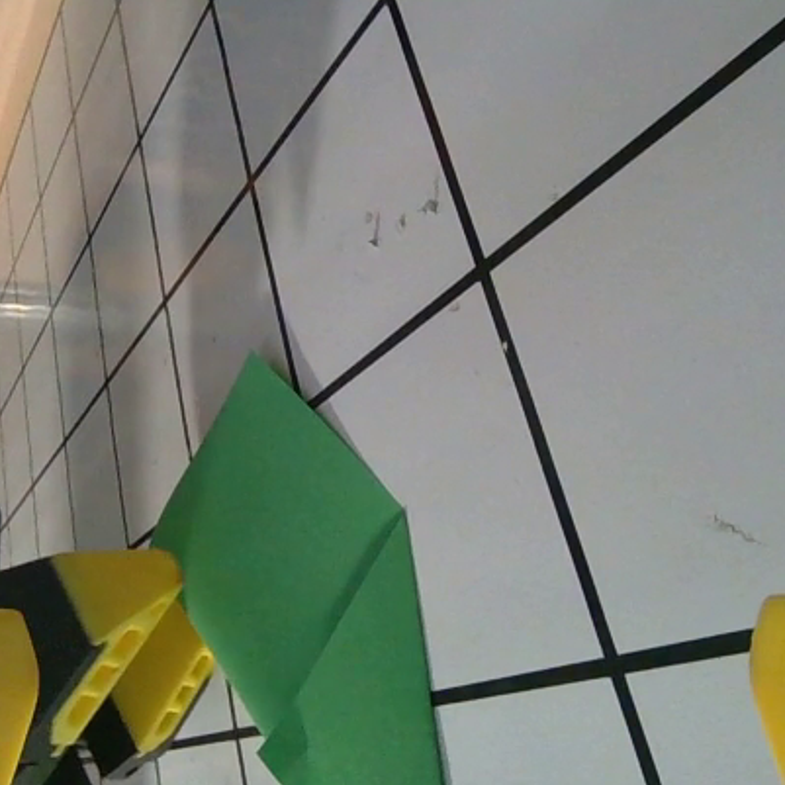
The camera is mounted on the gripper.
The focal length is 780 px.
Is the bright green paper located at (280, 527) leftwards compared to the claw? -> Yep
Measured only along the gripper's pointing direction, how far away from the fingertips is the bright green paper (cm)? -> 14.6
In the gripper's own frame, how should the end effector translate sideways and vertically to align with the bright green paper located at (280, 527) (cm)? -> left by 3.3, down by 10.0
